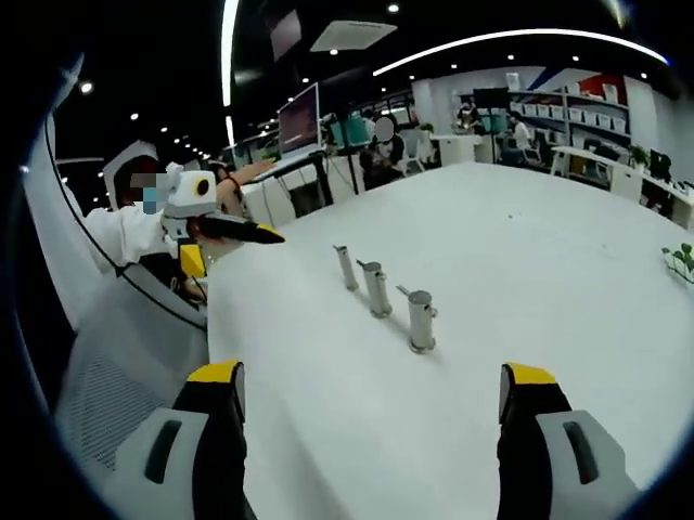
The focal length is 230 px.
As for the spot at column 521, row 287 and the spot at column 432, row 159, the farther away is the spot at column 432, row 159.
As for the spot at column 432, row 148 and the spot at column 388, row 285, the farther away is the spot at column 432, row 148.
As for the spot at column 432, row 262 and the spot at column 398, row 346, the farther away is the spot at column 432, row 262.
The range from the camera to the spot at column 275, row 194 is 55 inches.
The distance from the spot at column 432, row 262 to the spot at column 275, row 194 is 53 inches.
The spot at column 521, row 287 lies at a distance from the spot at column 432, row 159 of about 144 inches.
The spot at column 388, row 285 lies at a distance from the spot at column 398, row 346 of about 4 inches.
